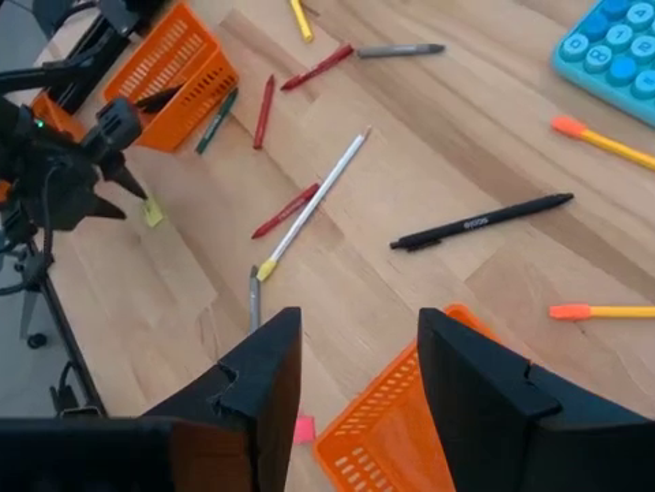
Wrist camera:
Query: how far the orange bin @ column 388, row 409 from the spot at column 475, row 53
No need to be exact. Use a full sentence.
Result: In the real scene, the orange bin @ column 388, row 409 and the spot at column 475, row 53 are separated by 32cm, point to point.
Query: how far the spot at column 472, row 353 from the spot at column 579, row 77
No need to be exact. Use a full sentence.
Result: In the real scene, the spot at column 472, row 353 and the spot at column 579, row 77 are separated by 34cm, point to point.
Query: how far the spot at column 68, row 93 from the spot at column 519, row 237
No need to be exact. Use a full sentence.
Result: In the real scene, the spot at column 68, row 93 and the spot at column 519, row 237 are separated by 64cm, point to point.
